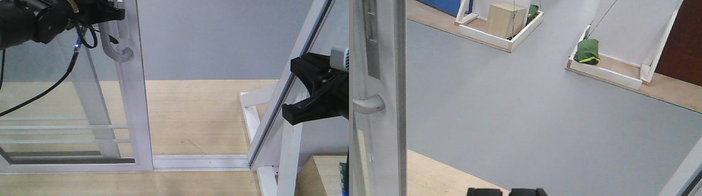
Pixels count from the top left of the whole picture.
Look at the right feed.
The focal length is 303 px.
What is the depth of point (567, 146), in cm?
181.5
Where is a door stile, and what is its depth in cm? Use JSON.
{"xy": [391, 146], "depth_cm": 60.7}
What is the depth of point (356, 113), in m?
0.581
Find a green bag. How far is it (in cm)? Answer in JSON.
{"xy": [588, 52], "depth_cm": 261.4}
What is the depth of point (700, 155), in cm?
43.3
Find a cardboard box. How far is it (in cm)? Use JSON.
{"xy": [507, 20], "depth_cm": 267.3}
